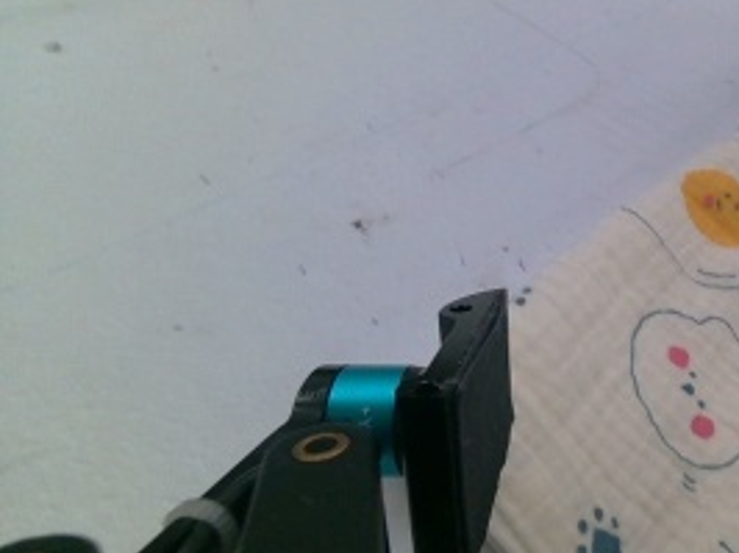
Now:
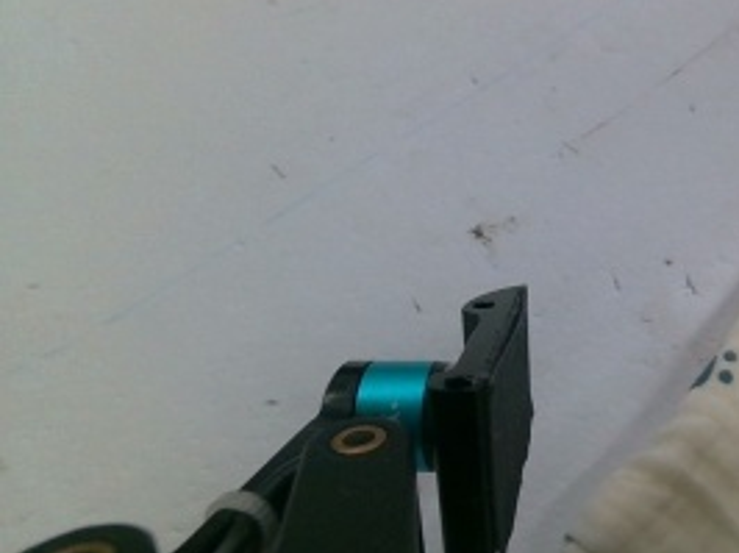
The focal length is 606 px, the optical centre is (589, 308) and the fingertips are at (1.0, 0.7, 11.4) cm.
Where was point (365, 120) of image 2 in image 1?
[278, 149]
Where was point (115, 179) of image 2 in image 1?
[72, 179]
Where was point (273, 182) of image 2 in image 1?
[200, 186]
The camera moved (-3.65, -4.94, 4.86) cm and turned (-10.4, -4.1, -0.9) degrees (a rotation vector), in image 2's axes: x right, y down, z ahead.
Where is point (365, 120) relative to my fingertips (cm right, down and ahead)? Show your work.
Same point in image 1: (278, 149)
Lens distortion: small
With the camera's turn undone = (278, 149) rotated by (10.4, 4.1, 0.9) degrees = (316, 27)
Parallax in y = 27 − 120 = -93 px
Pixels from centre = 27 − 308 = -281 px
Depth = (focal length × move down − pixels from centre × move ahead) ÷ parallax = (606 × (-4.94) − (-281) × 4.86) ÷ (-93) = (-2993.64 − (-1365.66)) ÷ (-93) = -1627.98 ÷ (-93) = 17.5 cm
Right of the camera = (x − centre x) × depth ÷ focal length = (365 − 589) × 17.5 ÷ 606 = -6.5 cm
Down from the camera = (y − centre y) × depth ÷ focal length = (120 − 308) × 17.5 ÷ 606 = -5.4 cm
From the fingertips = (right, down, depth) − fingertips = (-6.5, -5.4, 17.5) − (1.0, 0.7, 11.4) = (-7.5, -6.1, 6.1) cm
If I closed now, would that point be between the fingertips? no
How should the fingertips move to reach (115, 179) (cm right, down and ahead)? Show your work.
Same point in image 1: (72, 179)
Lens distortion: small
With the camera's turn undone = (72, 179) rotated by (10.4, 4.1, 0.9) degrees = (119, 61)
Parallax in y = 61 − 179 = -118 px
Pixels from centre = 61 − 308 = -247 px
Depth = (focal length × move down − pixels from centre × move ahead) ÷ parallax = (606 × (-4.94) − (-247) × 4.86) ÷ (-118) = (-2993.64 − (-1200.42)) ÷ (-118) = -1793.22 ÷ (-118) = 15.2 cm
Right of the camera ≈ -12.1 cm
Down from the camera ≈ -3.3 cm
From the fingertips = (right, down, depth) − fingertips = (-12.1, -3.3, 15.2) − (1.0, 0.7, 11.4) = (-13.1, -4.0, 3.8) cm
If I closed now, would that point be between the fingertips? no
